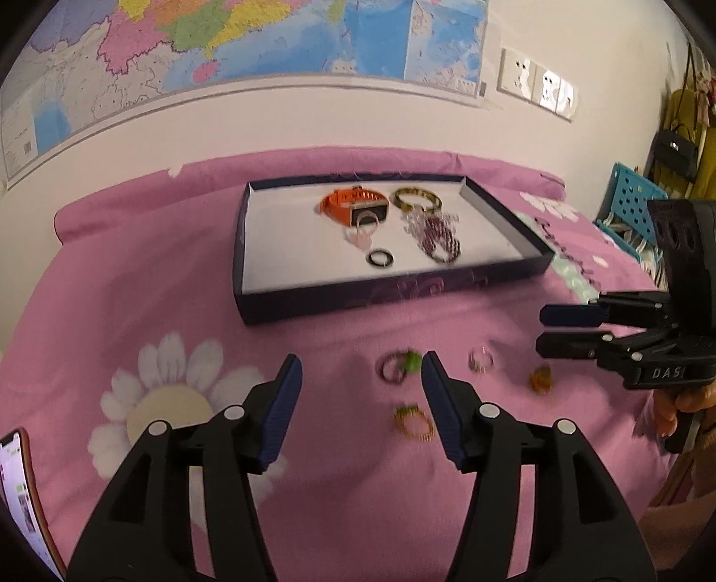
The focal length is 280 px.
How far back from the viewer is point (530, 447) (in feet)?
0.20

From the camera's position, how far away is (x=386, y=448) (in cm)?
12.8

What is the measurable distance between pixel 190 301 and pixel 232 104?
27.3 cm

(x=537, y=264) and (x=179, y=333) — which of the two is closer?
(x=179, y=333)

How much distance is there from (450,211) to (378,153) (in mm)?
142

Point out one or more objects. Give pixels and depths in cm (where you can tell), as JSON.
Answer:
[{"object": "blue crate", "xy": [627, 202]}, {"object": "brown bangle", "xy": [416, 199]}, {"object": "purple beaded bracelet", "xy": [441, 240]}, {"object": "dark blue tray", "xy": [385, 293], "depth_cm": 19.3}, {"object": "phone", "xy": [25, 502]}, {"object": "black ring", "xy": [381, 258]}]

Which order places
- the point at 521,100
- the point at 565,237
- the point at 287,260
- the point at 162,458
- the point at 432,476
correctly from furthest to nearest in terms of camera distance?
the point at 521,100 > the point at 565,237 > the point at 287,260 > the point at 432,476 > the point at 162,458

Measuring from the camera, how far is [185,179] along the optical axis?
0.30 m

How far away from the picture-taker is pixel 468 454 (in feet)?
0.20

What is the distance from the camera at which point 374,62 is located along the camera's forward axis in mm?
285

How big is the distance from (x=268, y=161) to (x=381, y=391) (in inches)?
12.76

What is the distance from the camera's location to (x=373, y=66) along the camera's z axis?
0.949 ft

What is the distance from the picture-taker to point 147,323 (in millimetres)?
163

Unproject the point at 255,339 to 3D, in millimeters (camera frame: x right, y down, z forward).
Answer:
(-69, 33, 171)

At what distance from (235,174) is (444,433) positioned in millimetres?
374

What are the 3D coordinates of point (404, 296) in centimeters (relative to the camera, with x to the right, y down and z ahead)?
(3.2, 0.5, 20.1)

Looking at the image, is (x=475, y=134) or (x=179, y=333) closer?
(x=179, y=333)

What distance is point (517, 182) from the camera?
1.492 feet
